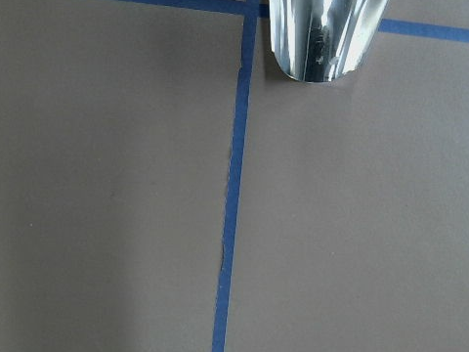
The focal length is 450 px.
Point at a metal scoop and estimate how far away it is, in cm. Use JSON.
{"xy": [319, 49], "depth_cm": 32.8}
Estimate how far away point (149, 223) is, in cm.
35.1
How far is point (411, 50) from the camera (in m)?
0.352
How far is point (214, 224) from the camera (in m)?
0.354
